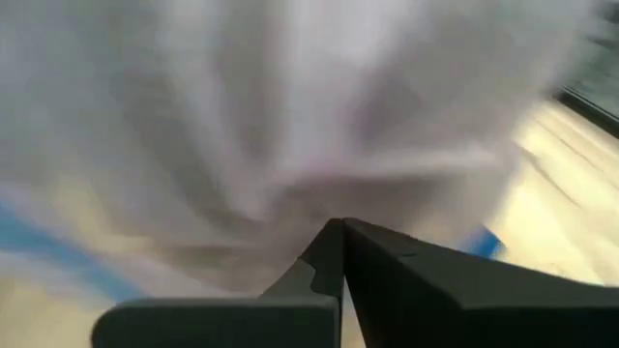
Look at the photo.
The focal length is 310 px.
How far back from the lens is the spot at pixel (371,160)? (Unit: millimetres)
133
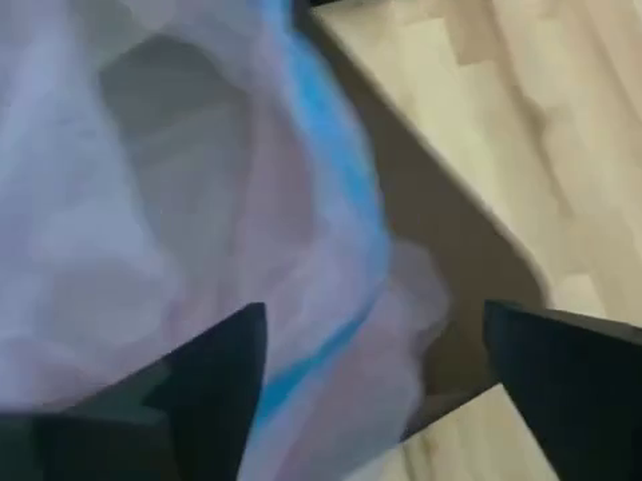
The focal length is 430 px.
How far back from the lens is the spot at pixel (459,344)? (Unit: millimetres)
334
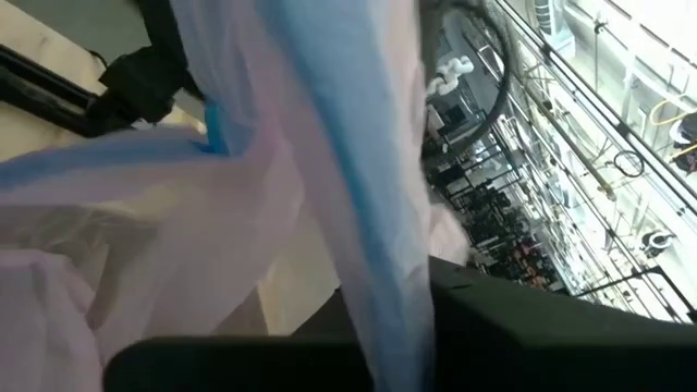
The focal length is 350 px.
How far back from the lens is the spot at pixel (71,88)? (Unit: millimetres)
512
